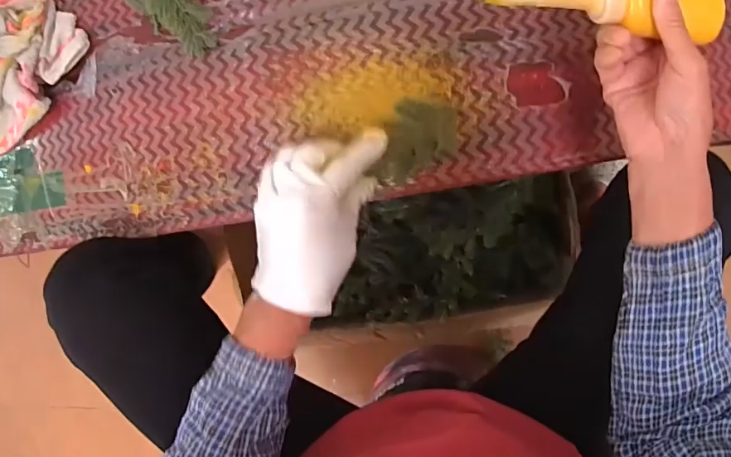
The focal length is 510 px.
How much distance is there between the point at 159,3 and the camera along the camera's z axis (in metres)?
0.407

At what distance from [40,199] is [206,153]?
0.227 m

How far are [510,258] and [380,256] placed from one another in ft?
0.545

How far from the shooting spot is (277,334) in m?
0.367

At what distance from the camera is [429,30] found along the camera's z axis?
1.376 ft

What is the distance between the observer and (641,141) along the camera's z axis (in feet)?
0.948

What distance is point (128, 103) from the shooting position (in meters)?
0.461

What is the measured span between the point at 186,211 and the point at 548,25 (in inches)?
14.87

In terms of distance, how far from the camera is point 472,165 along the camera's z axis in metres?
0.432

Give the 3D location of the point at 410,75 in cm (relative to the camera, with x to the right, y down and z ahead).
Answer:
(3.9, -13.2, 42.7)

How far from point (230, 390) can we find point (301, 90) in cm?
25.9

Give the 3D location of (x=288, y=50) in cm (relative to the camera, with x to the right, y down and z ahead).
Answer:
(-7.0, -15.9, 43.5)

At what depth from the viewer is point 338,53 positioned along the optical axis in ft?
1.414

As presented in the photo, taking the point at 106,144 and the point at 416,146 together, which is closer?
the point at 416,146

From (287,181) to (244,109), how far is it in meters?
0.124

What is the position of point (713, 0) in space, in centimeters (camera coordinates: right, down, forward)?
(24.2, -15.2, 26.5)

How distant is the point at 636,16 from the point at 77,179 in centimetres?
53.2

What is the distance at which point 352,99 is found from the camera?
0.436 m

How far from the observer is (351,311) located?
658 mm
